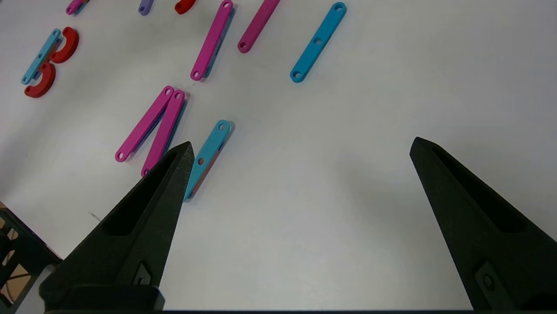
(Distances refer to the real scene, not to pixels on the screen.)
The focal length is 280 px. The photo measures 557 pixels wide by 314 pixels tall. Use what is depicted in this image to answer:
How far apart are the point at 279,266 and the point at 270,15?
0.326 meters

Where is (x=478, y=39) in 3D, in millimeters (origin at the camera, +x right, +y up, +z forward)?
(213, 131, 302)

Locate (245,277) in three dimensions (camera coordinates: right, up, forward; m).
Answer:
(-0.038, -0.127, 0.310)

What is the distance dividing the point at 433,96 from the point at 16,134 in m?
0.663

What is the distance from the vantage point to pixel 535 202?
252 mm

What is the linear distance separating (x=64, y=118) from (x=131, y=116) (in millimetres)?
146

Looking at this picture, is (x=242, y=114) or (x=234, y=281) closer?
(x=234, y=281)

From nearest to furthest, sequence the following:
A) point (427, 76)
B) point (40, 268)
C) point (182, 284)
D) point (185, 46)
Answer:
point (427, 76) → point (182, 284) → point (185, 46) → point (40, 268)

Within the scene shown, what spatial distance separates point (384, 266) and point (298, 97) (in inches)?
8.29

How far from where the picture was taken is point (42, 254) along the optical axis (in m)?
0.487

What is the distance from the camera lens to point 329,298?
0.280m

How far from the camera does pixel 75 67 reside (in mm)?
495

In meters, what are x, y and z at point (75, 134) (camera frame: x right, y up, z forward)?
(-0.331, 0.043, 0.453)

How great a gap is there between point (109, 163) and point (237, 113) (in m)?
0.211

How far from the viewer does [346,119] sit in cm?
32.3

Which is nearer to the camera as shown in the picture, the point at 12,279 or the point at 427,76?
the point at 427,76

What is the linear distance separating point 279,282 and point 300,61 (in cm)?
25.8

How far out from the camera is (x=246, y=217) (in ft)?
1.076

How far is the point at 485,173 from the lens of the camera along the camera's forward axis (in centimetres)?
26.8

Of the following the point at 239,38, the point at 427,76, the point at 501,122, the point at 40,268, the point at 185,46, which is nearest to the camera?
the point at 501,122

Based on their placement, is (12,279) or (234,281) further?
(12,279)

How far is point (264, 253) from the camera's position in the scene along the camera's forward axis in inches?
12.24

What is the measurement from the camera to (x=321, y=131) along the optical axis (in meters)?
0.328
